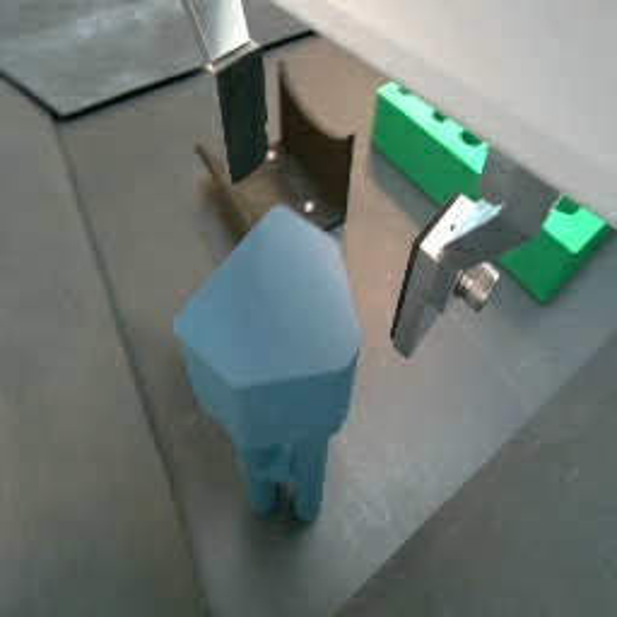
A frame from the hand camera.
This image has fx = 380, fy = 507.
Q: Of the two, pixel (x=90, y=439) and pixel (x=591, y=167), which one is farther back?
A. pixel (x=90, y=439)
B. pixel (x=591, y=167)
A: A
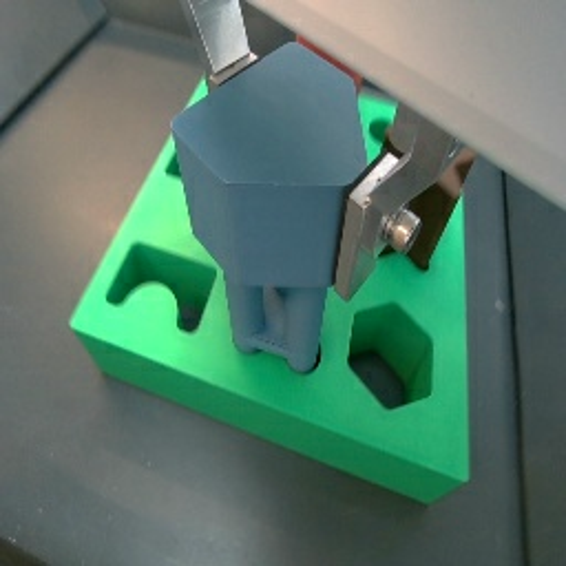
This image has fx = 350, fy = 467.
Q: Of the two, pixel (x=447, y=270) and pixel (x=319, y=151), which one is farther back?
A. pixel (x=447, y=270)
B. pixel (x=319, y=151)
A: A
